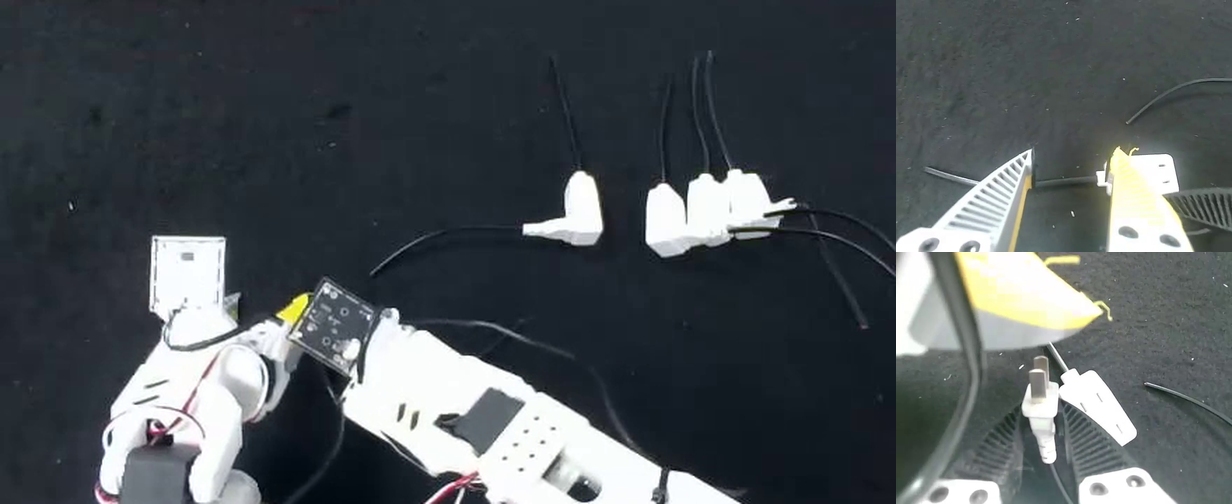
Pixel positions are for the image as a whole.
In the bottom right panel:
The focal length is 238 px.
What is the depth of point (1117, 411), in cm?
14.9
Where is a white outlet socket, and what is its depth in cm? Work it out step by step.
Pixel: (1101, 406)
Edge pixels: (1063, 373), (1137, 431)
Size in the image = √((1137 - 1063)² + (431 - 373)²) = 94 px
Actual size ≈ 5.8 cm
Distance = focal length · actual size / size in the image = 238 · 5.8 / 94 = 14.7 cm
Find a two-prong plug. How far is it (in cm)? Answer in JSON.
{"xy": [1039, 404], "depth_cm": 11.0}
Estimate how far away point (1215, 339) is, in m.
0.19
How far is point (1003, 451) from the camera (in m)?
0.09
